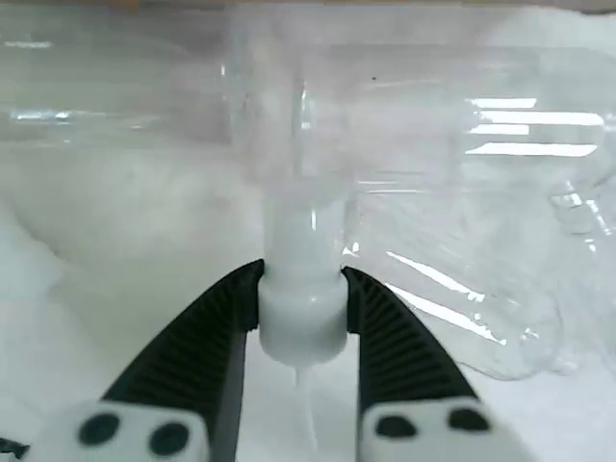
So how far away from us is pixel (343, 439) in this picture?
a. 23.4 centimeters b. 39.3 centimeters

a. 23.4 centimeters

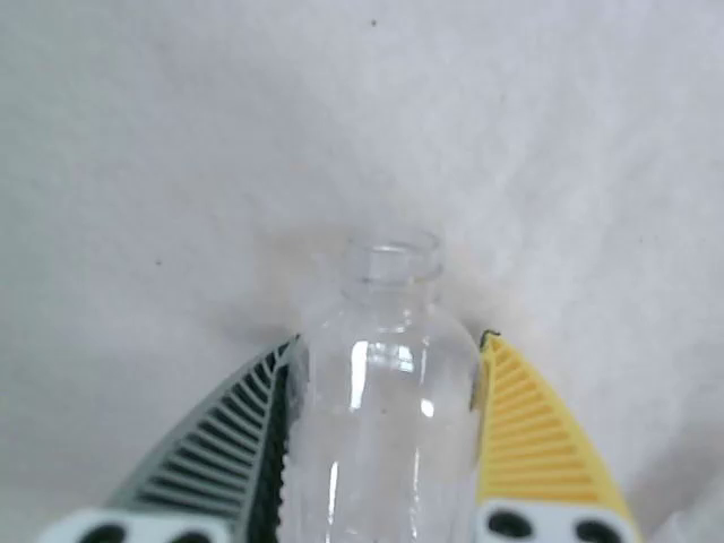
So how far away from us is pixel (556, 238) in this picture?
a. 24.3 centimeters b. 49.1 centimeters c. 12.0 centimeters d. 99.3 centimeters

c. 12.0 centimeters

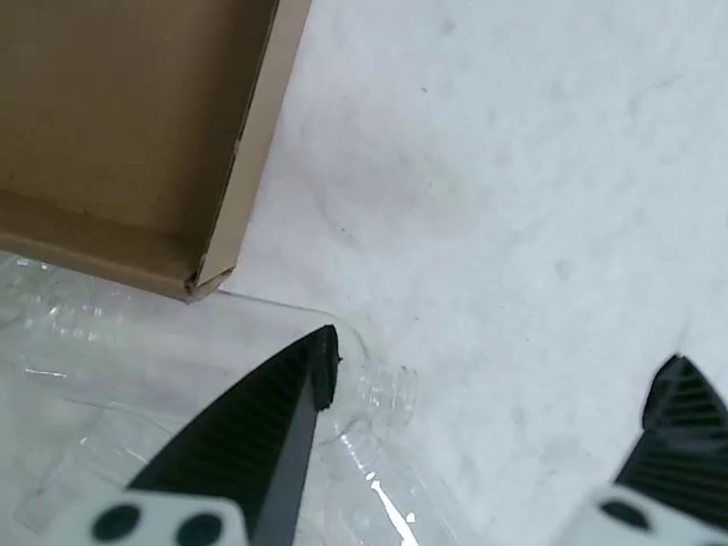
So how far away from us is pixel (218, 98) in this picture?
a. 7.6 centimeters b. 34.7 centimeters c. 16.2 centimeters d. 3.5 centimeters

c. 16.2 centimeters

